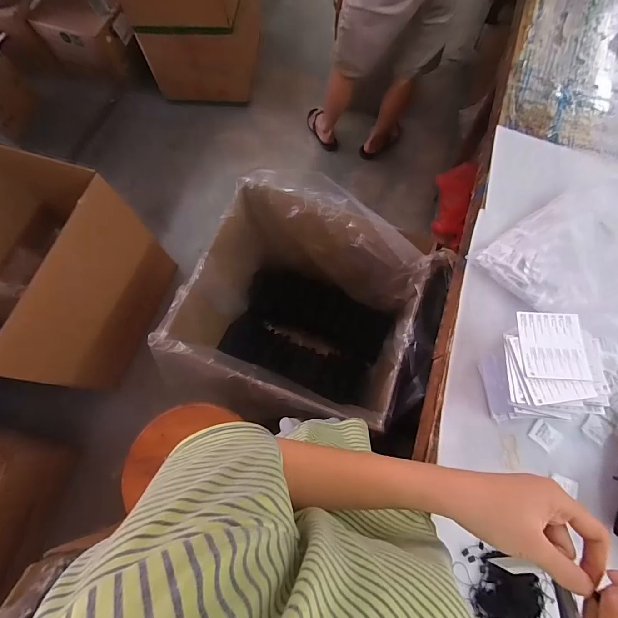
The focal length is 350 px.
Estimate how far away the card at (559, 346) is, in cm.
51.9
